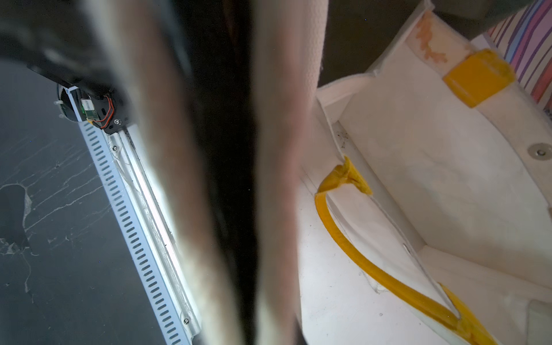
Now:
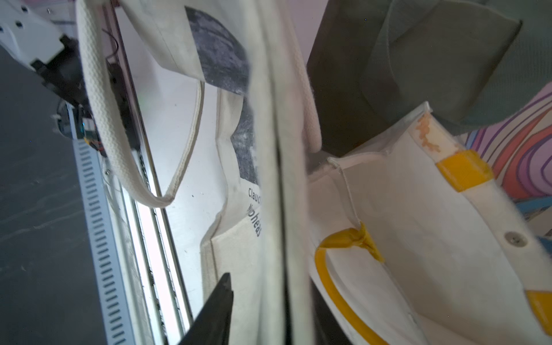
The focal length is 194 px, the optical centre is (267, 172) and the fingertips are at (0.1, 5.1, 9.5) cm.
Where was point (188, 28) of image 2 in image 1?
out of view
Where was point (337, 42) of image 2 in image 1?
out of view
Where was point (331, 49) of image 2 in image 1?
out of view
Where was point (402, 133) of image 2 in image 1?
[394, 45]
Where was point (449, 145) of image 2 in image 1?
[458, 49]
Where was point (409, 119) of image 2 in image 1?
[407, 26]
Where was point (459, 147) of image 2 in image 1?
[471, 49]
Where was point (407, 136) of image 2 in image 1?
[406, 49]
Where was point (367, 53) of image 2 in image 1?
out of view
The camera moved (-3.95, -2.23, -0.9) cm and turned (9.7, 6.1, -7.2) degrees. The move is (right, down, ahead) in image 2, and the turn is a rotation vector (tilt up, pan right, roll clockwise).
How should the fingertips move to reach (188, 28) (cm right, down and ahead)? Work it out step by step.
Match in image 1: out of view, so can't triangulate
Estimated depth: about 11.7 cm
Right of the camera: about -4.8 cm
Down from the camera: about -8.1 cm
From the fingertips = (right, down, depth) - fingertips = (-4.8, -8.1, 11.7) - (0.1, 5.1, 9.5) = (-4.9, -13.2, 2.2) cm
Between the fingers? no
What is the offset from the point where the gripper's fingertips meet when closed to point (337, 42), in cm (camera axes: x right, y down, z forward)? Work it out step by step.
Match in image 1: out of view, so can't triangulate
Estimated depth: about 24.0 cm
Right of the camera: about 8.8 cm
Down from the camera: about -15.1 cm
From the fingertips = (right, down, depth) - fingertips = (8.8, -15.1, 24.0) - (0.1, 5.1, 9.5) = (8.7, -20.2, 14.5) cm
Between the fingers? no
